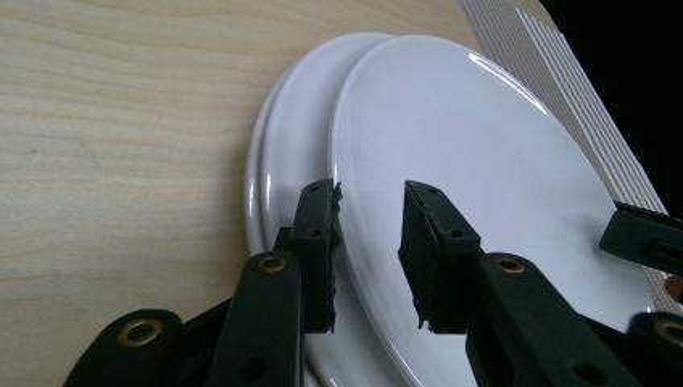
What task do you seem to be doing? I seem to be picking up a plate from a stack or placing one onto it.
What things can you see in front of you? White plates, a wooden table, a striped mat
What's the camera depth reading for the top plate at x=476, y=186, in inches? 8 inches
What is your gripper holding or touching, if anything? Possibly a plate's rim; contact isn't clear
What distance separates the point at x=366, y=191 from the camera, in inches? 6 inches
